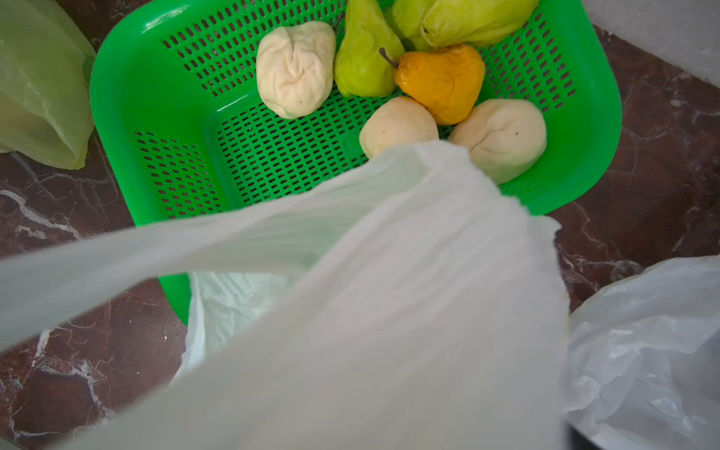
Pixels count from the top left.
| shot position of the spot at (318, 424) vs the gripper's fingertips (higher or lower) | lower |
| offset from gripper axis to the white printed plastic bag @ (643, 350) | right: 10.1 inches, then down: 4.1 inches |
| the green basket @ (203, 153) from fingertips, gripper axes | left: 6.5 inches, then up: 1.2 inches, then forward: 8.6 inches |
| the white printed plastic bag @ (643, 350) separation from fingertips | 11.5 inches |
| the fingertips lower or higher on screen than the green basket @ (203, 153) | lower |
